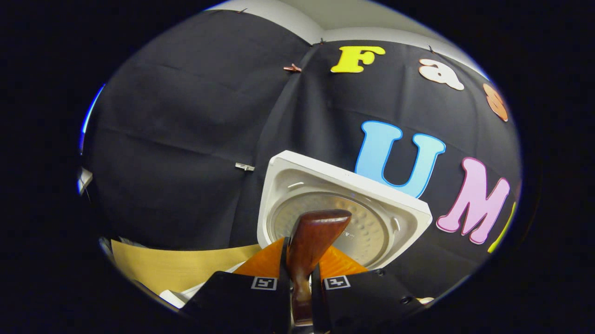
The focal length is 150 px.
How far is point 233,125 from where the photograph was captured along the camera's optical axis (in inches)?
30.05

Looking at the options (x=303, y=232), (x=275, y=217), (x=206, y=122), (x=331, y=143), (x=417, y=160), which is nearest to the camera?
(x=303, y=232)

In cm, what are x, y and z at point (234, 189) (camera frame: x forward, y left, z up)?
(84.1, 39.3, -13.4)

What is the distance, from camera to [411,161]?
0.426 metres

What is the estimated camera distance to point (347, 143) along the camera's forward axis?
1.851 feet

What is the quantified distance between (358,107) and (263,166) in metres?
0.554

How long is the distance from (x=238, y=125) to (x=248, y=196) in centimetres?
46.8

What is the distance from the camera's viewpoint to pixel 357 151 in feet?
1.781

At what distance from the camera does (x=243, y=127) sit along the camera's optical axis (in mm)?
789

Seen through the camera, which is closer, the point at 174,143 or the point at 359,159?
the point at 359,159

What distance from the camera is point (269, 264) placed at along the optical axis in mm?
83

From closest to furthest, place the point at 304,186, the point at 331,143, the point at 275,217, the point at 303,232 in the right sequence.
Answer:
the point at 303,232 < the point at 304,186 < the point at 275,217 < the point at 331,143

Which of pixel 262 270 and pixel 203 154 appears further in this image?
pixel 203 154

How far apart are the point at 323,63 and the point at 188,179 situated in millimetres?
1124

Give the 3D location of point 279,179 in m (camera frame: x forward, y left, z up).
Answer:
(0.198, 0.026, -0.013)

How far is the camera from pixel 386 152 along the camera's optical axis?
1.579ft

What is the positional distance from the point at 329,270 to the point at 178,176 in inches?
37.01

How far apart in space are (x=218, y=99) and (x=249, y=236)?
911 mm

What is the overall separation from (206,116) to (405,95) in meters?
0.984

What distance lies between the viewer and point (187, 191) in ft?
2.381

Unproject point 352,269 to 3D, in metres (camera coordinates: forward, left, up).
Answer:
(0.073, -0.035, -0.074)

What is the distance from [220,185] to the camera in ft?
2.692

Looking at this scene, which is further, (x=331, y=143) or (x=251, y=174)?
(x=251, y=174)
